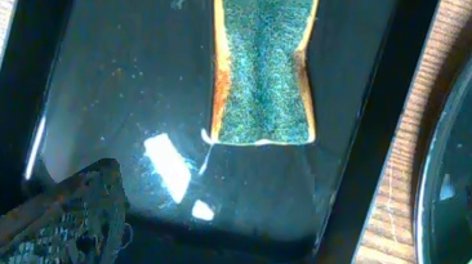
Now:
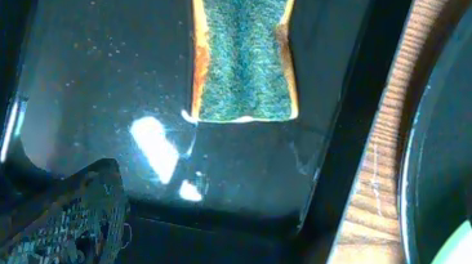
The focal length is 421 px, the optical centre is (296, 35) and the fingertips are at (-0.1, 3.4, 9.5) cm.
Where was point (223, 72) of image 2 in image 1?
[243, 96]
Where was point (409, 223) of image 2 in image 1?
[425, 249]
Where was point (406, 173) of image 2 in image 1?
[422, 198]
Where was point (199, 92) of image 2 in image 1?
[219, 114]
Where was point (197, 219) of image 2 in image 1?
[209, 240]
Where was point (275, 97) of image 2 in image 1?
[292, 121]
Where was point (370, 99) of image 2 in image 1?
[388, 121]
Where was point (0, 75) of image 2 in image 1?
[30, 94]
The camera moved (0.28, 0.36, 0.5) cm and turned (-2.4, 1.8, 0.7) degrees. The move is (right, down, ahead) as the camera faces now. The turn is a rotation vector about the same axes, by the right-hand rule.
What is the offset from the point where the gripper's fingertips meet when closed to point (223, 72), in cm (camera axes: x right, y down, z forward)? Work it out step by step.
Same point in image 1: (243, 96)
Lens distortion: small
With the camera's turn undone = (243, 96) rotated by (2.4, -1.8, -0.7) degrees = (230, 79)
Shift in x = 230 - 223 = 7 px, too small to triangulate
Estimated depth ~ 21.5 cm
Right of the camera = (x - centre x) * depth / focal length = (223 - 296) * 21.5 / 421 = -3.7 cm
Down from the camera = (y - centre y) * depth / focal length = (72 - 35) * 21.5 / 421 = 1.9 cm
Offset = (right, down, depth) - fingertips = (-3.7, 1.9, 21.5) - (-0.1, 3.4, 9.5) = (-3.6, -1.5, 12.0) cm
If I closed now, would that point be between the fingertips? no
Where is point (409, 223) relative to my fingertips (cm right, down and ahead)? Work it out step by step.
Same point in image 1: (425, 249)
Lens distortion: small
With the camera's turn undone = (425, 249) rotated by (2.4, -1.8, -0.7) degrees = (411, 224)
Shift in x = 411 - 409 = 2 px, too small to triangulate
Estimated depth ~ 24.4 cm
Right of the camera = (x - centre x) * depth / focal length = (409 - 296) * 24.4 / 421 = 6.5 cm
Down from the camera = (y - centre y) * depth / focal length = (223 - 35) * 24.4 / 421 = 10.9 cm
Offset = (right, down, depth) - fingertips = (6.5, 10.9, 24.4) - (-0.1, 3.4, 9.5) = (6.6, 7.5, 14.9) cm
If I closed now, would that point be between the fingertips? no
